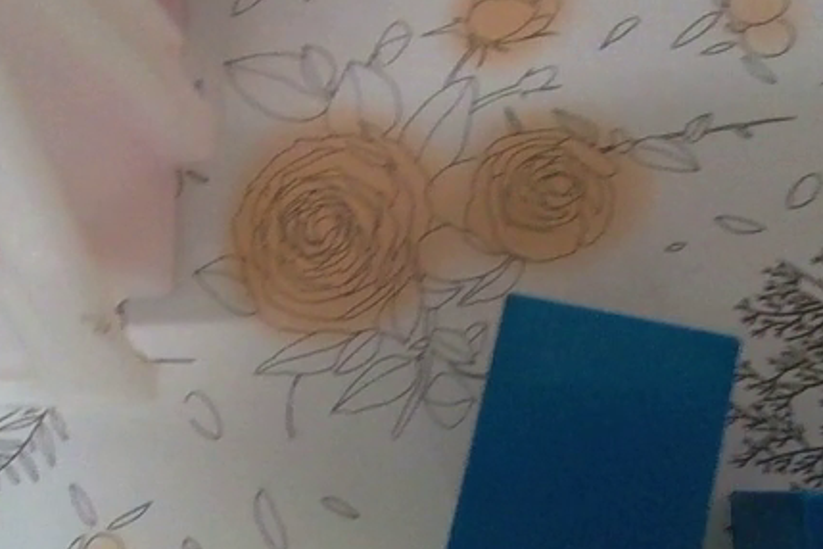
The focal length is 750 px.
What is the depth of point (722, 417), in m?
0.098
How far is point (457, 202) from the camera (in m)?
0.143
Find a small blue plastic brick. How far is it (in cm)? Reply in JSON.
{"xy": [589, 480], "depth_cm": 10.1}
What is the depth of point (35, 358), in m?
0.115
